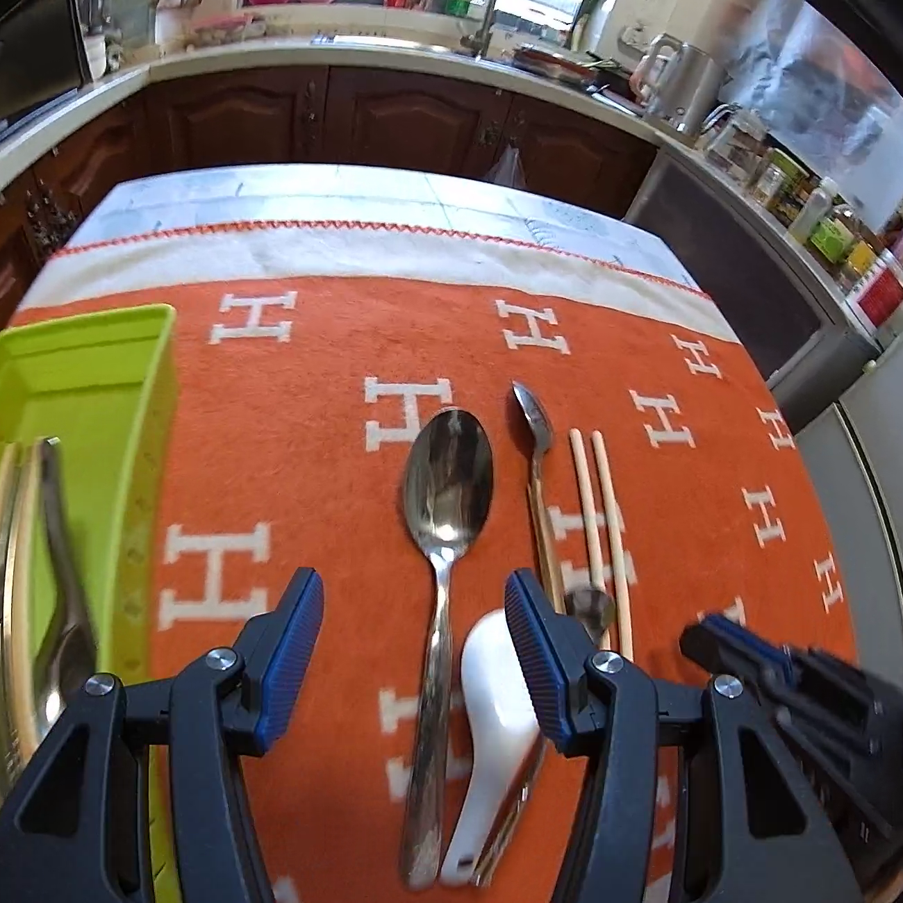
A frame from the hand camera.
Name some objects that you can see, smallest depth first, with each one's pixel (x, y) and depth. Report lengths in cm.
- white ceramic spoon: [500, 713], 13.5 cm
- metal spoon: [591, 606], 16.7 cm
- metal spoon: [448, 485], 17.3 cm
- wooden chopstick: [611, 513], 20.1 cm
- wooden chopstick: [586, 493], 20.4 cm
- metal spoon: [538, 421], 21.4 cm
- orange tablecloth: [310, 359], 21.7 cm

